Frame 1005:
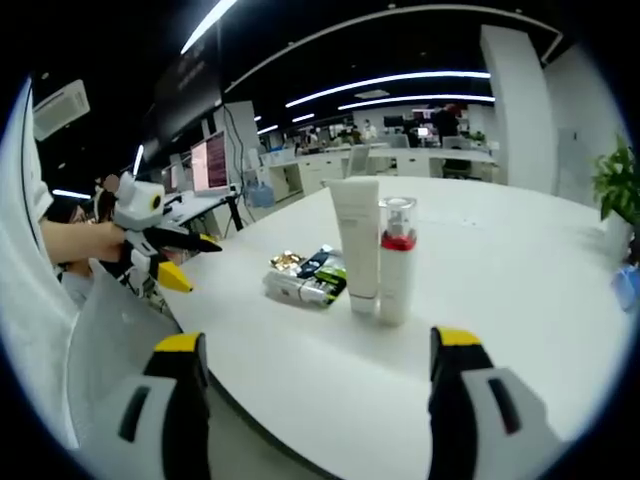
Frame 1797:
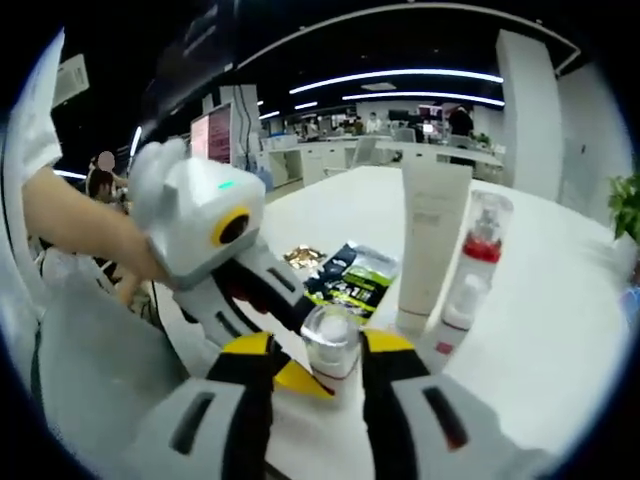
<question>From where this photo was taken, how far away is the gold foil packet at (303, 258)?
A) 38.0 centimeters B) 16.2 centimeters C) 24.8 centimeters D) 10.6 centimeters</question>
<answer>A</answer>
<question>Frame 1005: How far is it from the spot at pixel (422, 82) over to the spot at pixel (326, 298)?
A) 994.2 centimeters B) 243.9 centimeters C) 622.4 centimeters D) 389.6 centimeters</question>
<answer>C</answer>
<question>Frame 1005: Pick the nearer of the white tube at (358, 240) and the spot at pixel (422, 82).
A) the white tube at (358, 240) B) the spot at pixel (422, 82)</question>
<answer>A</answer>
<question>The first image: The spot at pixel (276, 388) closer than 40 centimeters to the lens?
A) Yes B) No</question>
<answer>A</answer>
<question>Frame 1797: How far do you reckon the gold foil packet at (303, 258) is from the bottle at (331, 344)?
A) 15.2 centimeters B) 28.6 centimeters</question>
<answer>B</answer>
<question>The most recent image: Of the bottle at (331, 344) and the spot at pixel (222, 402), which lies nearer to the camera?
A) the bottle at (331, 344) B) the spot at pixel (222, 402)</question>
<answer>B</answer>
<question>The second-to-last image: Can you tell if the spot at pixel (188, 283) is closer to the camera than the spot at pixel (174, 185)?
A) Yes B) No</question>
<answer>A</answer>
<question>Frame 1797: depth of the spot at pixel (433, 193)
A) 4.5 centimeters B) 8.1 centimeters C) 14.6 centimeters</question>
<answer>C</answer>
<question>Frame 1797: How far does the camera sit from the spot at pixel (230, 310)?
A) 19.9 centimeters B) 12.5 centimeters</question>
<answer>B</answer>
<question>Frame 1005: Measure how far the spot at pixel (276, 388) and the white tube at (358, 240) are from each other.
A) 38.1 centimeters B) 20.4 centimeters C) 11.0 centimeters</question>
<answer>B</answer>
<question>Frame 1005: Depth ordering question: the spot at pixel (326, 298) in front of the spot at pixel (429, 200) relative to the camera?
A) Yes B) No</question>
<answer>A</answer>
